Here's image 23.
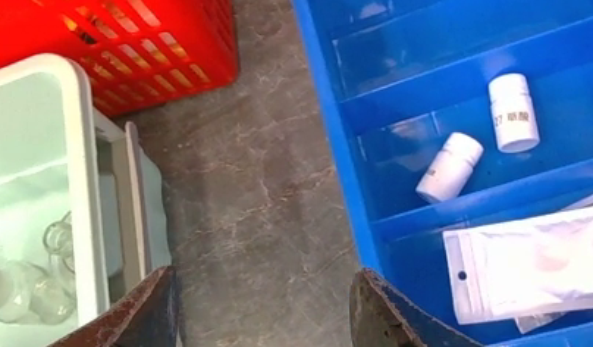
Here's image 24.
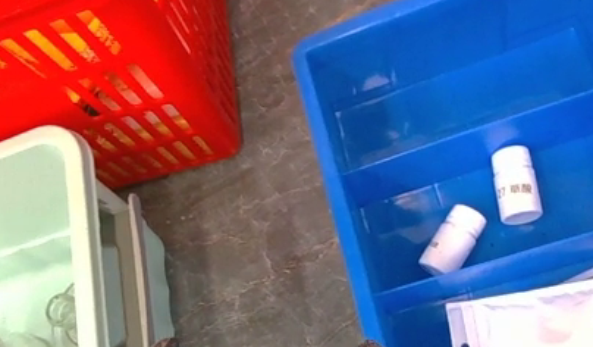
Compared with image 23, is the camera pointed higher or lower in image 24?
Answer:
higher
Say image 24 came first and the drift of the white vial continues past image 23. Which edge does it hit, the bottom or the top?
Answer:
the top
